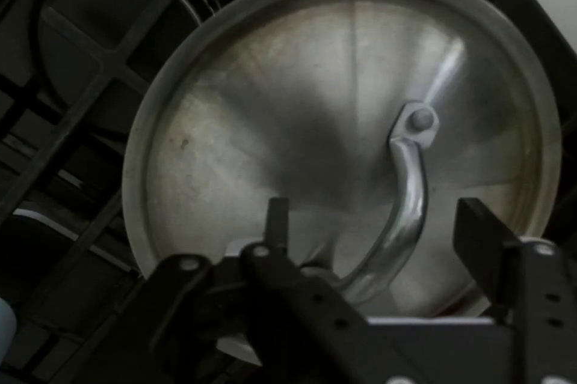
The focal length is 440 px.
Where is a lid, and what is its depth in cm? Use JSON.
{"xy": [327, 149], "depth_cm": 18.4}
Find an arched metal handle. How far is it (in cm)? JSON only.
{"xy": [416, 192], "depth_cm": 16.5}
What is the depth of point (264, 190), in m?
0.19
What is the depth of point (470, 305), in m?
0.20
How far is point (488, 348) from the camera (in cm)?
8.8
